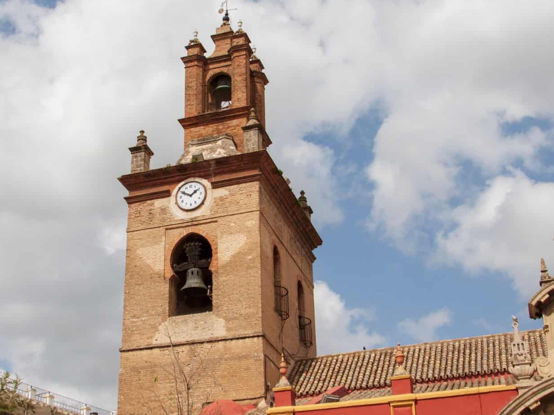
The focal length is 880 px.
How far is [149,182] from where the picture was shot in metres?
26.9

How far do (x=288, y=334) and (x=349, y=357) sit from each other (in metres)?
2.68

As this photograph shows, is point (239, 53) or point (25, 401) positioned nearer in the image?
point (25, 401)

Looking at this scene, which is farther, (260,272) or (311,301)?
(311,301)

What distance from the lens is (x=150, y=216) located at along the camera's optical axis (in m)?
26.6

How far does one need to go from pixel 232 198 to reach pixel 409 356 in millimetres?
6800

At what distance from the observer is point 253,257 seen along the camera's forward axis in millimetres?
24801

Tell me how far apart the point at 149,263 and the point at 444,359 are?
29.0ft

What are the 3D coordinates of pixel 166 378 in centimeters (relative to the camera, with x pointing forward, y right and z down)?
(2404, -303, 469)

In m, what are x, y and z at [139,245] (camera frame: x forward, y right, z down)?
(26.21, -4.13, 1.14)

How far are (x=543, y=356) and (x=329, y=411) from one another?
238 inches

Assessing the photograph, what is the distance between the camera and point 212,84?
2967 centimetres

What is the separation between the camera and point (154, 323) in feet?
81.8

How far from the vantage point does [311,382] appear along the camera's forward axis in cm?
2375

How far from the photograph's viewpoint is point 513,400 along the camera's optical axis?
648 inches

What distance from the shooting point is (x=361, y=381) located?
2295cm

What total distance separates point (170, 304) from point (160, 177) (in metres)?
4.07

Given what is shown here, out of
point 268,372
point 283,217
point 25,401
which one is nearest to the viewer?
point 25,401

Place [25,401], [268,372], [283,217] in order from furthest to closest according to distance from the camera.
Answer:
[283,217]
[268,372]
[25,401]

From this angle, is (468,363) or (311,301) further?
(311,301)

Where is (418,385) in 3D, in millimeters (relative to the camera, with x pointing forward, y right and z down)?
(21774, 3435, 4346)

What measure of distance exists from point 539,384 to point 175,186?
44.0 ft

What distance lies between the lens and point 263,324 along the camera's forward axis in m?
24.1
